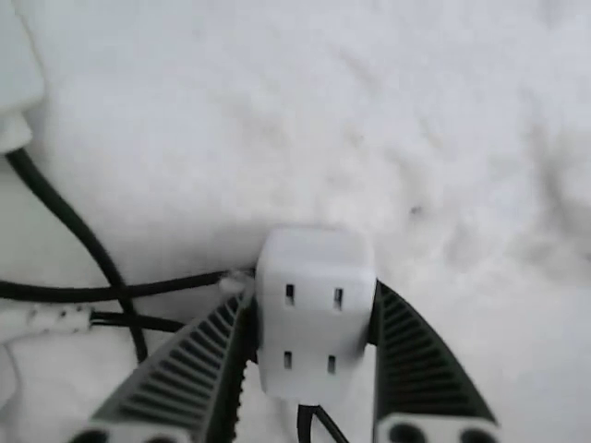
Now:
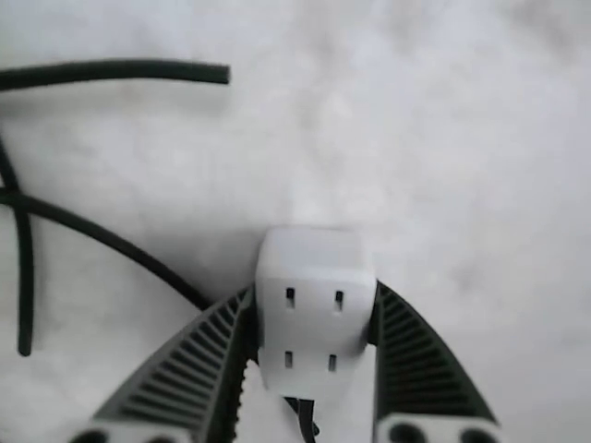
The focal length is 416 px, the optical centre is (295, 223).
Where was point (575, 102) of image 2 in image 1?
out of view
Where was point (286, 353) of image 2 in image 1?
moved
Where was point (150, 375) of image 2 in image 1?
on the gripper
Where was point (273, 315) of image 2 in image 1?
moved
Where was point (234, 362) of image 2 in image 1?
on the gripper
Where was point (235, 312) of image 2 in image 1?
on the gripper
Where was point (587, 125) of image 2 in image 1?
out of view
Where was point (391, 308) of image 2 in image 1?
on the gripper
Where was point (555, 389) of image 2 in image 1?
out of view
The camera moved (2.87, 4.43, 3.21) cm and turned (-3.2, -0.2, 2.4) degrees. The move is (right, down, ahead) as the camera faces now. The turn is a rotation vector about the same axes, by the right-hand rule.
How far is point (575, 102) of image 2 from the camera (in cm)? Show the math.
Match in image 1: out of view, so can't triangulate
Estimated depth: about 11.1 cm
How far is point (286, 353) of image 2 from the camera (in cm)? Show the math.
Match in image 1: it moved, so can't triangulate
Estimated depth: about 12.6 cm
